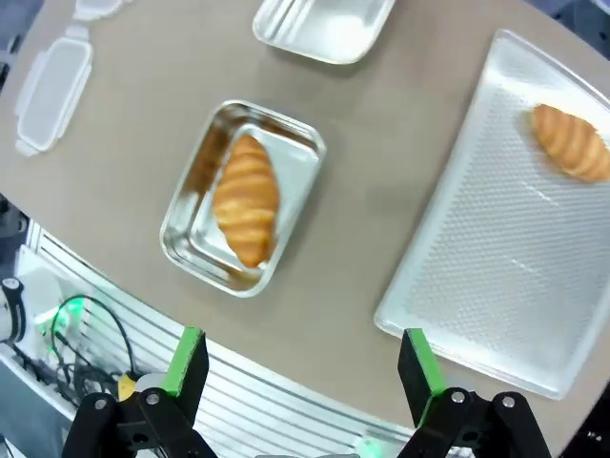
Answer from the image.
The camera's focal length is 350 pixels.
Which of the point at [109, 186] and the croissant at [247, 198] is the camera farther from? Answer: point at [109, 186]
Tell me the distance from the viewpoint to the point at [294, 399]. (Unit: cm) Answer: 54.6
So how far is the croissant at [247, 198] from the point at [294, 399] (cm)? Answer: 37.4
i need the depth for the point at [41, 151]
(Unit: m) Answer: 0.436
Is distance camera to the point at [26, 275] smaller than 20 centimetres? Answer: nope
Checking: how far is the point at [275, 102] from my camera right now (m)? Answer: 0.384
